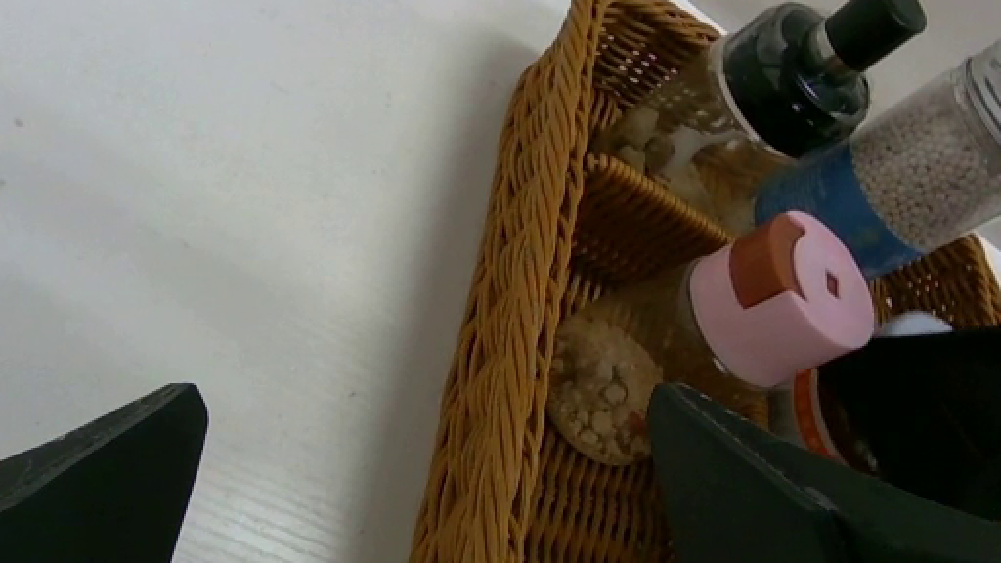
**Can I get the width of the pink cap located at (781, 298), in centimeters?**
5.5 centimeters.

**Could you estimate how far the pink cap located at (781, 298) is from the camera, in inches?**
8.5 inches.

